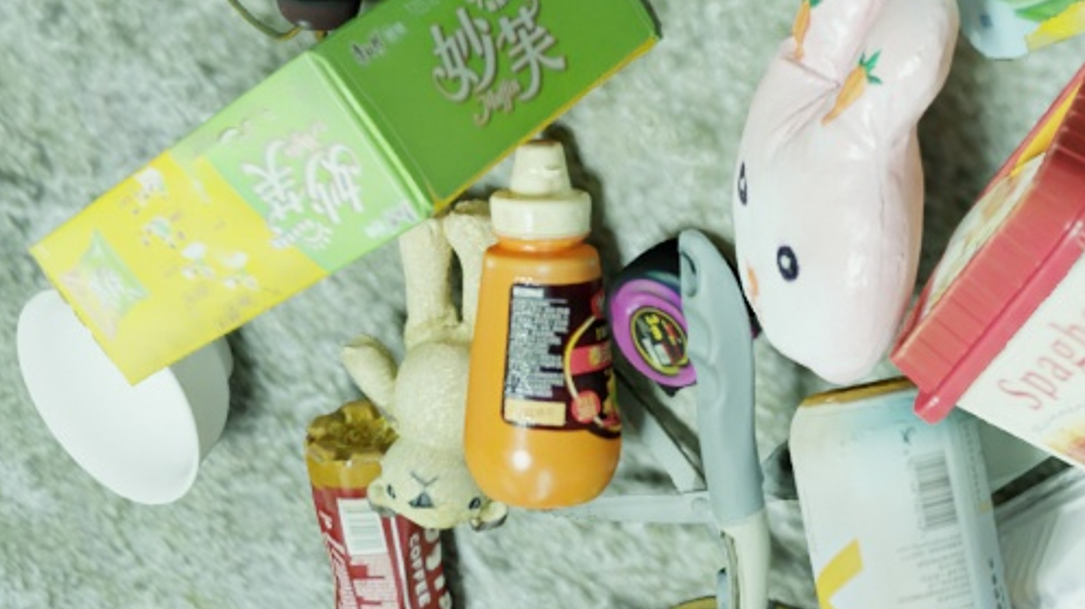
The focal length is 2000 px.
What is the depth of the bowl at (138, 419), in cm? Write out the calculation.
Edges: (17, 358), (227, 421)
True size ≈ 10.8 cm
Size in pixels = sqrt((227 - 17)^2 + (421 - 358)^2) = 219 px
Distance from the camera = focal length * true size / size in pixels = 2000 * 10.8 / 219 = 98.6 cm
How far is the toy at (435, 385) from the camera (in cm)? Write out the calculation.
Edges: (422, 223), (437, 530)
True size ≈ 13.4 cm
Size in pixels = sqrt((437 - 422)^2 + (530 - 223)^2) = 307 px
Distance from the camera = focal length * true size / size in pixels = 2000 * 13.4 / 307 = 87.3 cm
